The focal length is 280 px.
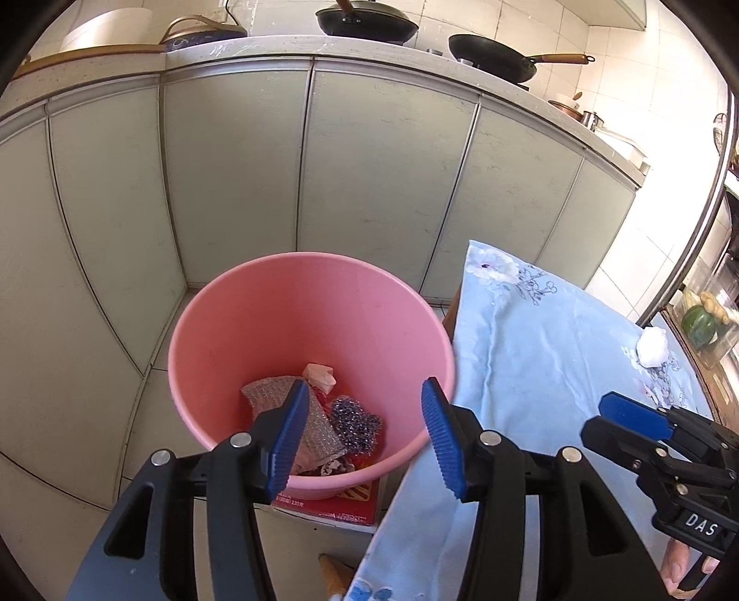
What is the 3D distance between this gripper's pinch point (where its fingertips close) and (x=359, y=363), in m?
0.230

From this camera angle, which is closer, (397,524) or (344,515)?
(397,524)

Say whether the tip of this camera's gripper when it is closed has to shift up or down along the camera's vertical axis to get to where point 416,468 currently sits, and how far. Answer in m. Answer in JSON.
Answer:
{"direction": "down", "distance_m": 0.062}

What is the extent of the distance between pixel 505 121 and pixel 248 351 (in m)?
0.755

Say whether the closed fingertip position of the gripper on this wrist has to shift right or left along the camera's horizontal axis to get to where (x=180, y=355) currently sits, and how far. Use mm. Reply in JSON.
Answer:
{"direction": "left", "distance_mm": 138}

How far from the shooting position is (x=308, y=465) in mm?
264

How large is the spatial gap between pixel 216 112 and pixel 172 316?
60.2cm

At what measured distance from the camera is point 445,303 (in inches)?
38.61

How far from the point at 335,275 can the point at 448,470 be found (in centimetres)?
24.5

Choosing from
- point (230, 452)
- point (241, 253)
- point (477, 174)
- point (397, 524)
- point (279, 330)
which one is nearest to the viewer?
point (230, 452)

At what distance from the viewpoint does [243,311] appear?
0.878ft

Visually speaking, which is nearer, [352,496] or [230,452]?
[230,452]

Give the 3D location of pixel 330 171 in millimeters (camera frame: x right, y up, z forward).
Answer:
(-90, 347, 626)

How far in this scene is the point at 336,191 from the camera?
0.667m

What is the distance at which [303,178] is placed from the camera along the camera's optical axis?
0.633 m

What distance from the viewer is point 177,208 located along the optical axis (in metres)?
0.627

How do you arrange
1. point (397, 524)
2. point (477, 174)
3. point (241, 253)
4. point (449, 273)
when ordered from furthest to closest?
point (449, 273) → point (241, 253) → point (477, 174) → point (397, 524)

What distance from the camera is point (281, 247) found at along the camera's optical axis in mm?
768

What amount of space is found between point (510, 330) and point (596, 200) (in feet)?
2.812

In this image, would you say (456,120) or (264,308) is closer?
(264,308)

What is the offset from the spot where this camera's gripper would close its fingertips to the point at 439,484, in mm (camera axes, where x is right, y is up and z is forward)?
(44, -70, 17)

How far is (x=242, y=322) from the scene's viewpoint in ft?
0.895

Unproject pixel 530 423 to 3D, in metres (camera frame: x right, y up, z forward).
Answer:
(0.135, -0.091, 0.195)

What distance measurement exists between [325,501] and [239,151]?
72.9 cm

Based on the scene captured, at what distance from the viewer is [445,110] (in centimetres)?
52.7

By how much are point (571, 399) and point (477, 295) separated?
0.153m

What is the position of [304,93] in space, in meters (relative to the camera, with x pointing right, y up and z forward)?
(-0.141, 0.489, 0.479)
